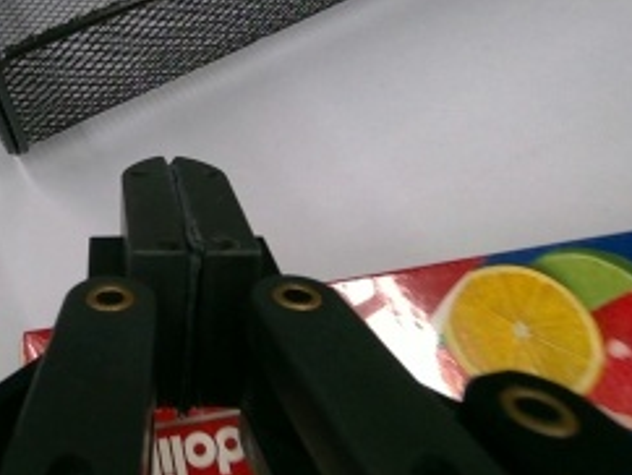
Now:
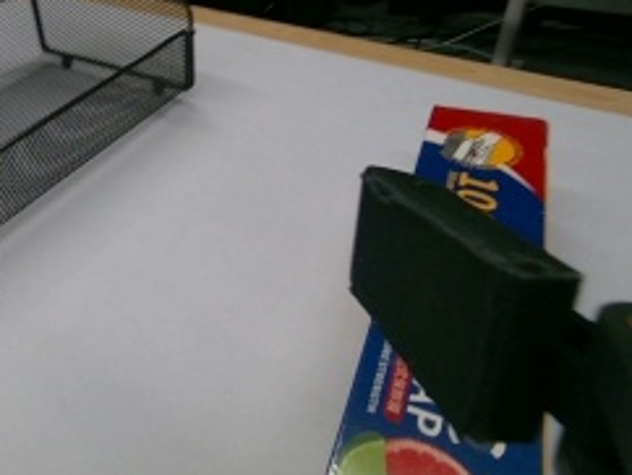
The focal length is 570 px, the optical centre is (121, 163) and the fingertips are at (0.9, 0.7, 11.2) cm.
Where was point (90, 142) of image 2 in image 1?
out of view
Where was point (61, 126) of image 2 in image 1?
out of view
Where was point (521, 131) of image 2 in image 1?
out of view
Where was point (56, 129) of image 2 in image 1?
out of view
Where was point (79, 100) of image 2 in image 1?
out of view
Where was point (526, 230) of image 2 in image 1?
out of view
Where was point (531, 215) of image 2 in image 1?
out of view
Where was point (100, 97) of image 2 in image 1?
out of view
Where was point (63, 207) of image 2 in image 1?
[357, 29]
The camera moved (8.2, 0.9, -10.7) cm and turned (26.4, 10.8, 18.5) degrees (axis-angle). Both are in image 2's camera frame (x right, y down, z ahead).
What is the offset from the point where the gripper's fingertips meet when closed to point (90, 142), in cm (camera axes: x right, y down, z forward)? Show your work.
In image 1: out of view, so can't triangulate
Depth by eye: about 37.4 cm
Right of the camera = (x - centre x) * depth / focal length = (90 - 121) * 37.4 / 570 = -2.0 cm
Down from the camera = (y - centre y) * depth / focal length = (142 - 163) * 37.4 / 570 = -1.4 cm
Offset = (right, down, depth) - fingertips = (-2.0, -1.4, 37.4) - (0.9, 0.7, 11.2) = (-2.9, -2.1, 26.2) cm
Would closing now pinch that exact spot? no
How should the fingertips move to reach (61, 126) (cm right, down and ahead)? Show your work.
In image 1: out of view, so can't triangulate
Depth by eye: about 34.1 cm
Right of the camera = (x - centre x) * depth / focal length = (61 - 121) * 34.1 / 570 = -3.6 cm
Down from the camera = (y - centre y) * depth / focal length = (126 - 163) * 34.1 / 570 = -2.2 cm
Offset = (right, down, depth) - fingertips = (-3.6, -2.2, 34.1) - (0.9, 0.7, 11.2) = (-4.5, -2.9, 22.9) cm
Would closing now pinch that exact spot? no
